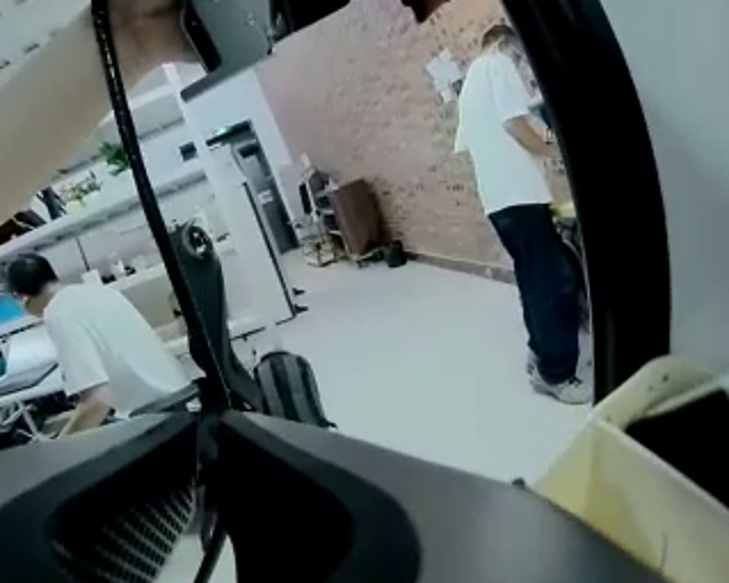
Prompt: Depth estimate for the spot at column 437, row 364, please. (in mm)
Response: About 1961 mm.

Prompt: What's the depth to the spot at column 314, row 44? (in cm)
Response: About 315.7 cm.

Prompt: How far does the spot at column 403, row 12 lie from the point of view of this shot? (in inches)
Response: About 82.9 in.

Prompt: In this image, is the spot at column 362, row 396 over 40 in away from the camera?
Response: Yes.

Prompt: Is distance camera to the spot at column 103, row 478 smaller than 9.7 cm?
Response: Yes.

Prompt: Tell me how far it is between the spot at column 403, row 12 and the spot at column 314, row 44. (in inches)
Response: About 57.6 in.

